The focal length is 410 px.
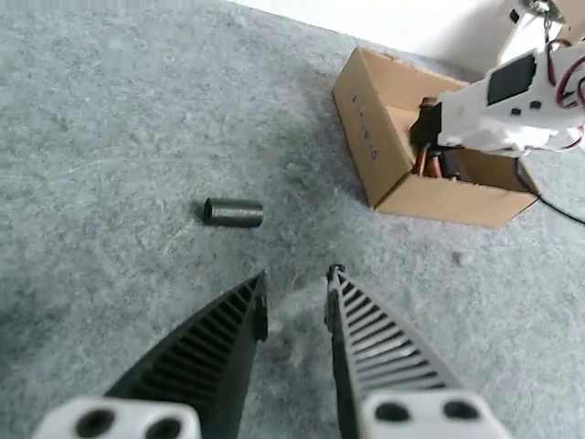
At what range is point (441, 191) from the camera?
1.053 ft

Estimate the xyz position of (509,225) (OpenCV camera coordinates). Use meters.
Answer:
(0.211, 0.007, 0.406)

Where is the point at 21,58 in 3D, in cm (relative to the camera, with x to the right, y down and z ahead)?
(-18.1, -10.6, 27.4)

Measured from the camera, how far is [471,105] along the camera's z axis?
28.8 cm

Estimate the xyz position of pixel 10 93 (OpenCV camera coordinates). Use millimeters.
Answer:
(-175, -77, 254)

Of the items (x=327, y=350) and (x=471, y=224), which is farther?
(x=471, y=224)

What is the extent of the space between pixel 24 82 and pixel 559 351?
433 millimetres

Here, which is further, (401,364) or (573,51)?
(573,51)

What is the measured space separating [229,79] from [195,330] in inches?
11.62

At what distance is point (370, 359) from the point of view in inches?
3.48

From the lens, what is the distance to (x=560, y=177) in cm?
52.0

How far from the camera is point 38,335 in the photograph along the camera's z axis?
186mm

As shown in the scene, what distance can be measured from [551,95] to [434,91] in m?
0.210

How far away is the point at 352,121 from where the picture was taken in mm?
369

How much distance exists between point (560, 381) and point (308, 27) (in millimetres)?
417

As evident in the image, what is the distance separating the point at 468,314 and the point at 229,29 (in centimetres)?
33.0

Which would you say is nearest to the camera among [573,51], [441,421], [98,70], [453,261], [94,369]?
[441,421]

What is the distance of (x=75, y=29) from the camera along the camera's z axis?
311 mm

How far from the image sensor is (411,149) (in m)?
0.408

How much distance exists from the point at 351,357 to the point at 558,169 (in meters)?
0.554

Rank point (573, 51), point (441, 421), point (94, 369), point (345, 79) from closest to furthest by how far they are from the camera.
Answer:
1. point (441, 421)
2. point (94, 369)
3. point (573, 51)
4. point (345, 79)

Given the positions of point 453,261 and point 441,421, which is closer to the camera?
point 441,421

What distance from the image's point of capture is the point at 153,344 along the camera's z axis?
20.4 cm
